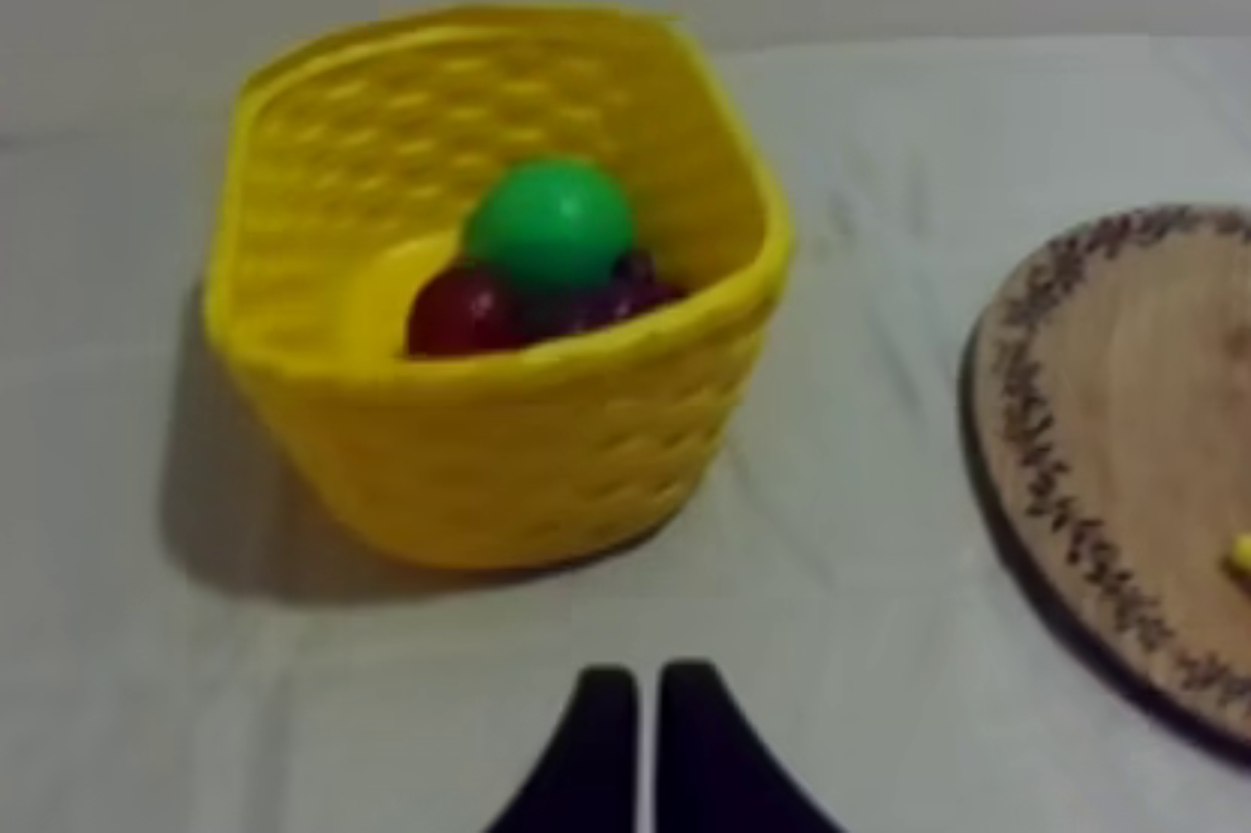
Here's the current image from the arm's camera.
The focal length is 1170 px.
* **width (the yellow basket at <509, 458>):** 17 centimeters
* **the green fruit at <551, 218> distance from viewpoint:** 45 centimeters
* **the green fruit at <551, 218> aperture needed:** 6 centimeters
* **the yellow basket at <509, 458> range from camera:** 34 centimeters
